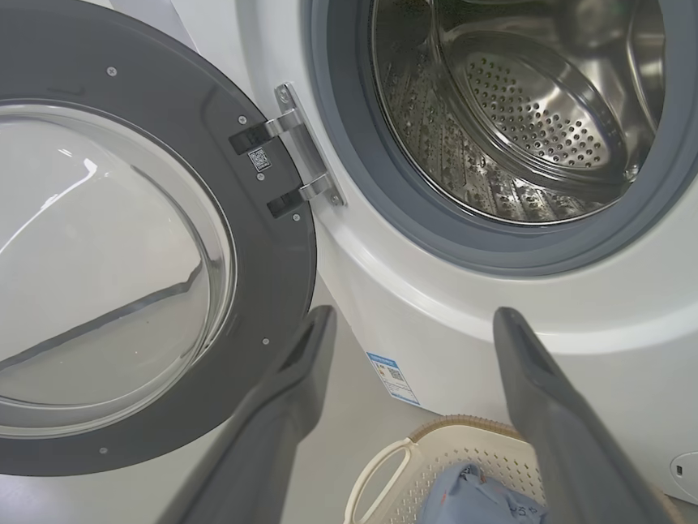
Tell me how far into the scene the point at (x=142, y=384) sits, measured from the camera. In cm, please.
I'd estimate 44.8 centimeters.
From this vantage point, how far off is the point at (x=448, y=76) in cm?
67.1 centimeters from the camera.
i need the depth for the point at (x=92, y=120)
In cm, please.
Roughly 37.4 centimeters.
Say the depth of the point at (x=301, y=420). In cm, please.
8.2 centimeters.
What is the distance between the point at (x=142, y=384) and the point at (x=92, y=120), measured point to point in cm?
I get 26.2 centimeters.
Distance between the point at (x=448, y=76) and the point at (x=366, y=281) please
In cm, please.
approx 40.1 centimeters
